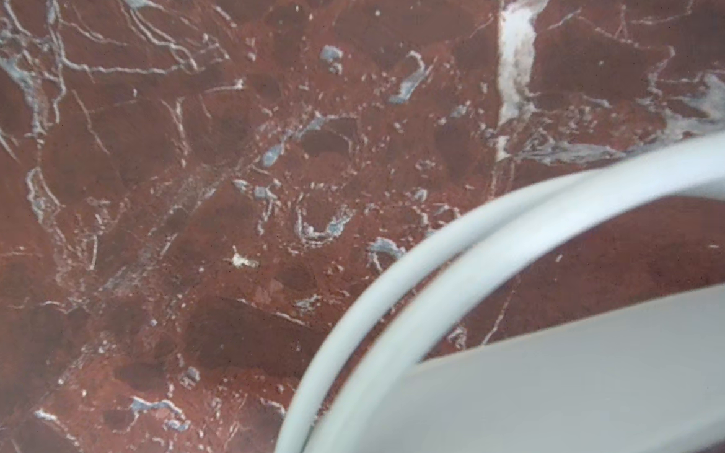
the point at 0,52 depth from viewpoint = 0.127 m.
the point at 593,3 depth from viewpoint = 0.148 m.
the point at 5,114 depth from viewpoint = 0.125 m.
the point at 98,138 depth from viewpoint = 0.128 m.
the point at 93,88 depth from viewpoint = 0.129 m.
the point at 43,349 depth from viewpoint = 0.120 m.
